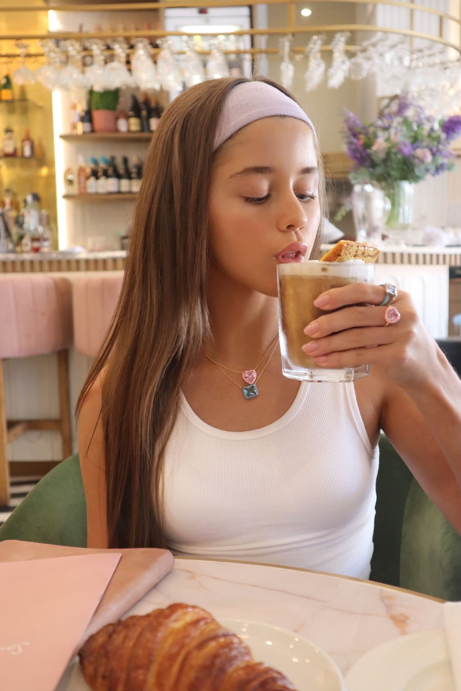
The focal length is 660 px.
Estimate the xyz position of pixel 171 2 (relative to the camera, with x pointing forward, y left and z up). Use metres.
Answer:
(3.71, 0.33, 1.93)

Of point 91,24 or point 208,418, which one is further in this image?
point 91,24

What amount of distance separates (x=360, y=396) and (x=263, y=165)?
403 mm

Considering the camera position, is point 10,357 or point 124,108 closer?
point 10,357

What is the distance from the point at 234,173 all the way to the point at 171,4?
309cm

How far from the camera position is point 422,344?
800 millimetres

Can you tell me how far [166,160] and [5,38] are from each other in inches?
138

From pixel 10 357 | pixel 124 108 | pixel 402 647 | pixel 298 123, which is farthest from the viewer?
pixel 124 108

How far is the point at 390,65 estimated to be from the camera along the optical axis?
4.06 m

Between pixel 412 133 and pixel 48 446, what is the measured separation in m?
2.58

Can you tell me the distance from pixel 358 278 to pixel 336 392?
37 cm

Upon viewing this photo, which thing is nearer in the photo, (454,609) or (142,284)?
(454,609)

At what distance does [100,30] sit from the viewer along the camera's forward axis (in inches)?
215

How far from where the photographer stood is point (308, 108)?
1.26 m

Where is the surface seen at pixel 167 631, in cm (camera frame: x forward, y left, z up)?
(51, 5, -22)

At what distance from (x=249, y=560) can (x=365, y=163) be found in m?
2.93

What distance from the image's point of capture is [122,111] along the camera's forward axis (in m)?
5.43

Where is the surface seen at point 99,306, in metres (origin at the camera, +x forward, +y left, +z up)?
(2.96, 0.59, 0.18)

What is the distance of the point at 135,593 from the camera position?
2.16ft

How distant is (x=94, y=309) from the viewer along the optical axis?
2.98m

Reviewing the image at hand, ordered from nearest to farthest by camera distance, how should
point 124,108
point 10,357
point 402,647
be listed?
point 402,647 → point 10,357 → point 124,108

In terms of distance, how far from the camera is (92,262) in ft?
11.4

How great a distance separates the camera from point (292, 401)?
1.08 metres
